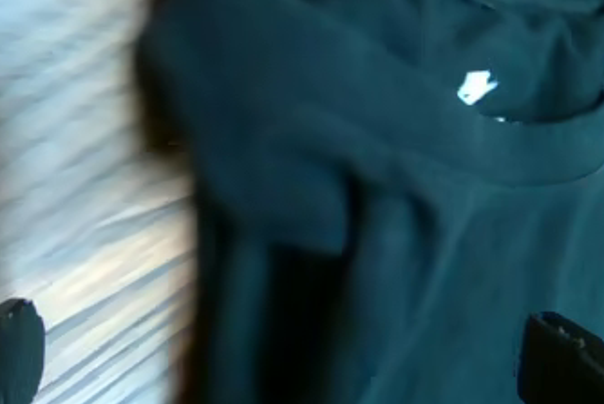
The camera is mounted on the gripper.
Is the shirt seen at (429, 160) beyond where the jaws end up after a 20 cm advance along their pointing direction?
A. No
B. Yes
A.
Is my end effector aligned on the shirt inside 2.1 cm?
A. Yes
B. No
B.
